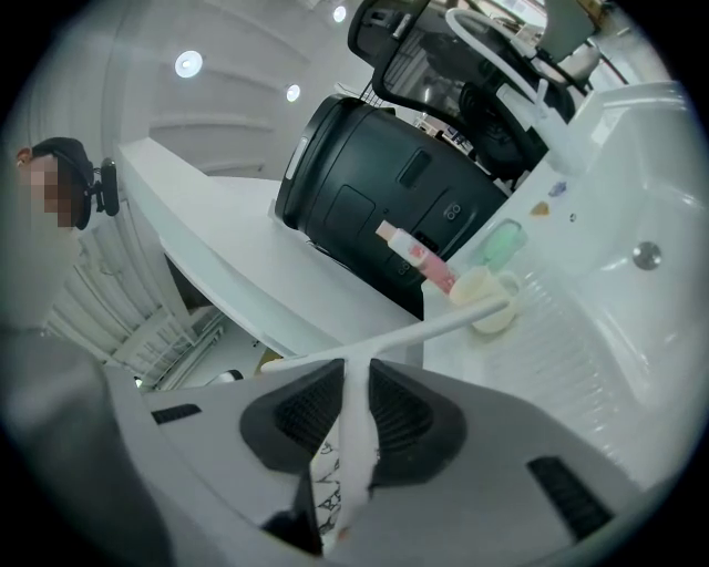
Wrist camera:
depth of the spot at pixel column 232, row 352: 2.849 m.
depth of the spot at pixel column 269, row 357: 1.402 m.
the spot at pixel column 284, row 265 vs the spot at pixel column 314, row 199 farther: The spot at pixel column 314, row 199.
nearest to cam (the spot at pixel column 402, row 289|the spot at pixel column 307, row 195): The spot at pixel column 307, row 195.
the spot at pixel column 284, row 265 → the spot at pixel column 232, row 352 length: 3.704 m.
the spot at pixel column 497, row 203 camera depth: 0.366 m.
